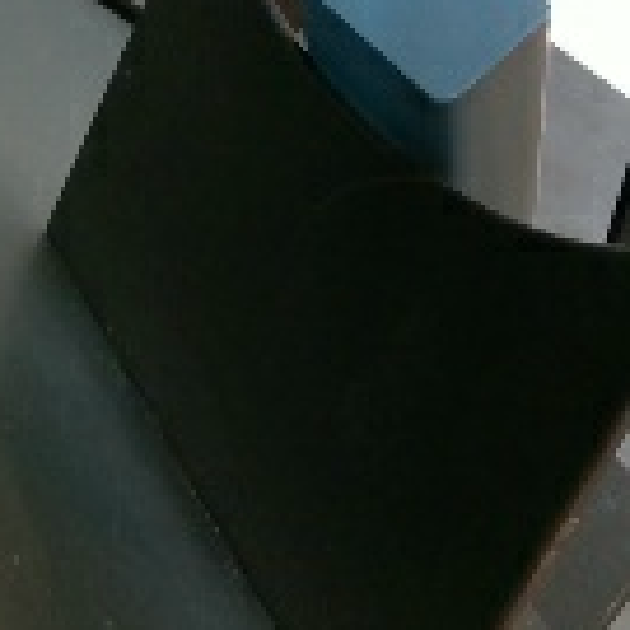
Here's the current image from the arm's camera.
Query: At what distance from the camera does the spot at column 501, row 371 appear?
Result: 102mm
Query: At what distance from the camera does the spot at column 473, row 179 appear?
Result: 120mm
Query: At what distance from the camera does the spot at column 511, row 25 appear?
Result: 112mm
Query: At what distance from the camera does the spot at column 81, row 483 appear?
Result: 116mm
